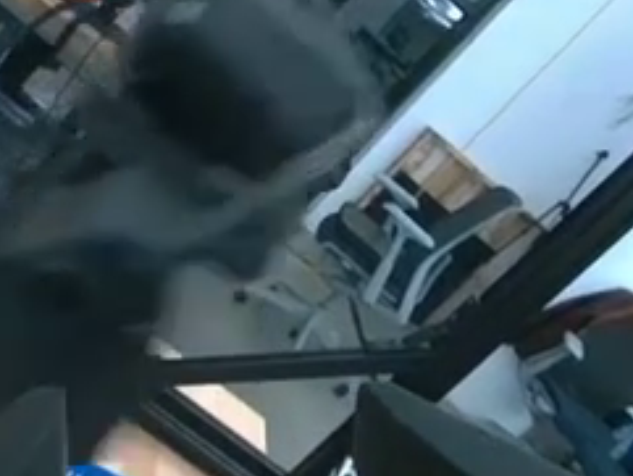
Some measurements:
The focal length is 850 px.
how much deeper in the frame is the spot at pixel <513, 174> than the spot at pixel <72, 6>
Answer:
265 cm
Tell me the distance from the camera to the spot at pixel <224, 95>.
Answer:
27 cm
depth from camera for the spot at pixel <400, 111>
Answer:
451 cm
